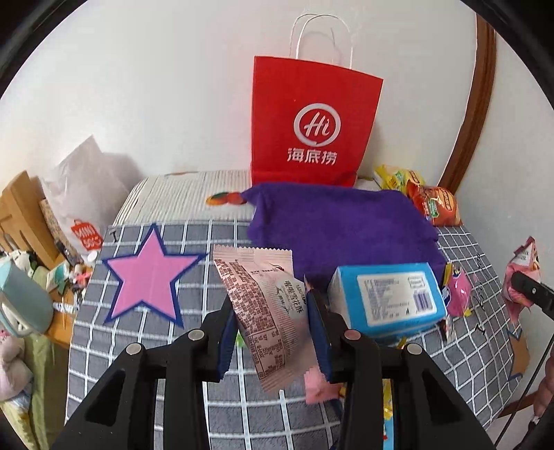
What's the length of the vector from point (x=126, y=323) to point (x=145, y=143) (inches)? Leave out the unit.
15.7
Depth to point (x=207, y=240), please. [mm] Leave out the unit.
325
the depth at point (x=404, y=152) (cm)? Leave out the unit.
50.1
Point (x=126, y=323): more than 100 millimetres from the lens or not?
yes
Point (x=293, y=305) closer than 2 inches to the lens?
no
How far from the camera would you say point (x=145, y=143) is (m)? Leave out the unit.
0.397
